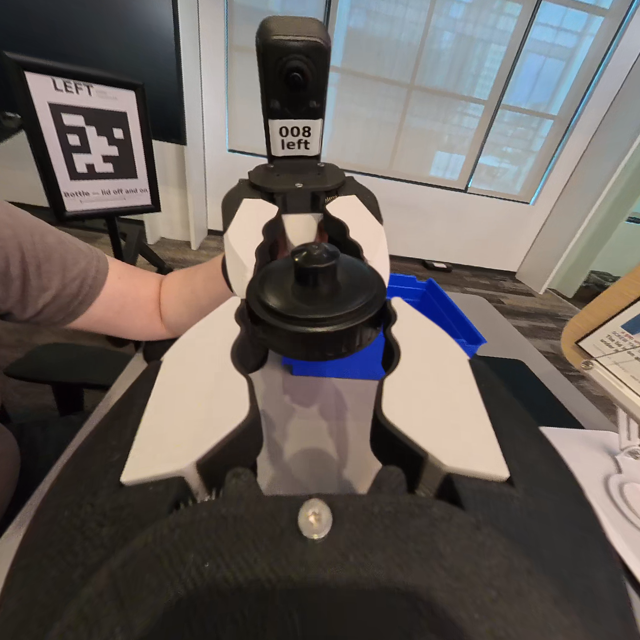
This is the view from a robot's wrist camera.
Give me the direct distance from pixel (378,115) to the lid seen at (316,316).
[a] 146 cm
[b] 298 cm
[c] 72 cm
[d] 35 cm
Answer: b
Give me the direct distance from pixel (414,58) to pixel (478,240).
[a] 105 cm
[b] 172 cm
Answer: b
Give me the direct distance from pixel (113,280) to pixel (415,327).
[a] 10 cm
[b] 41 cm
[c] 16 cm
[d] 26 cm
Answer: b
